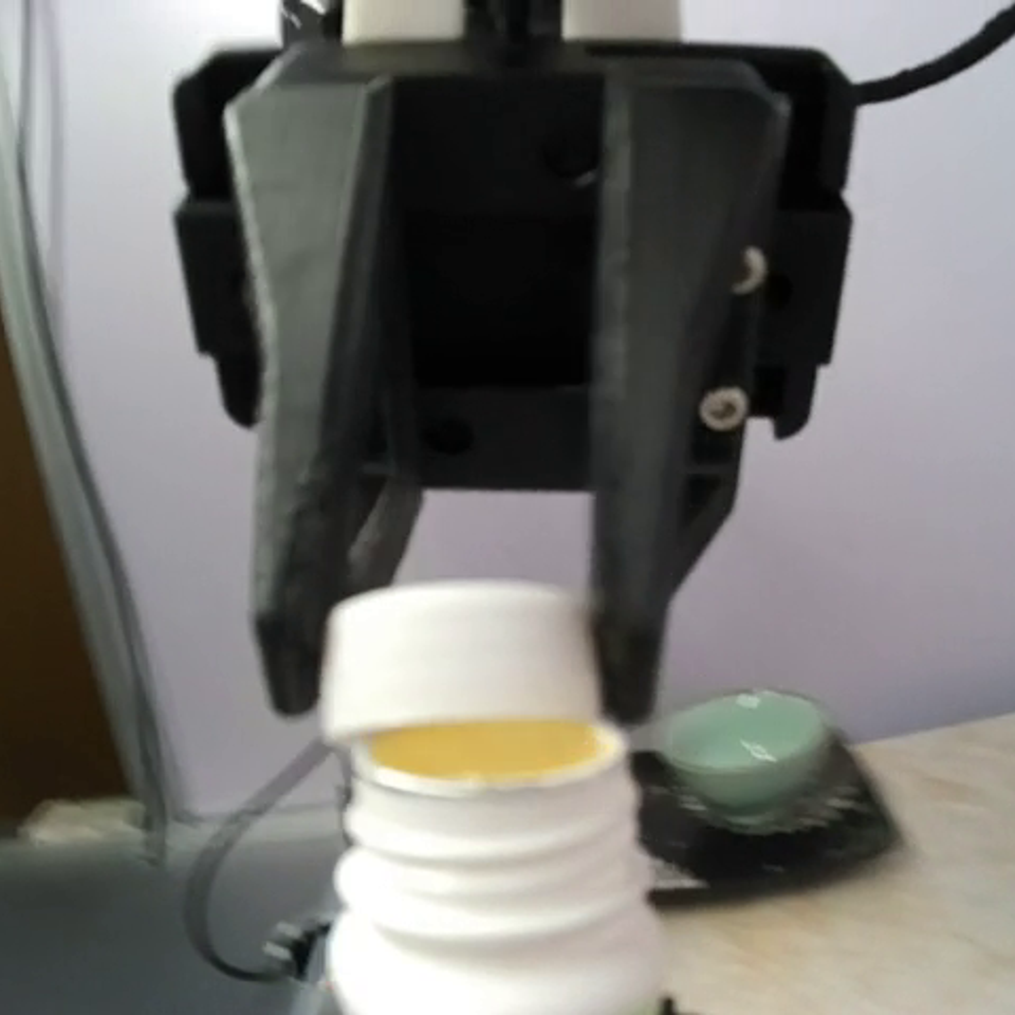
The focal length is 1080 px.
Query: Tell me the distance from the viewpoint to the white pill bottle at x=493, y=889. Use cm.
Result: 7.5 centimeters
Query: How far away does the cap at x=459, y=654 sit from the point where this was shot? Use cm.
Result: 8.6 centimeters
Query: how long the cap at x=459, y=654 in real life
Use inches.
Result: 0.9 inches
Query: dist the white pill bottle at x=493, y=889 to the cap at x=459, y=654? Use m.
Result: 0.019 meters
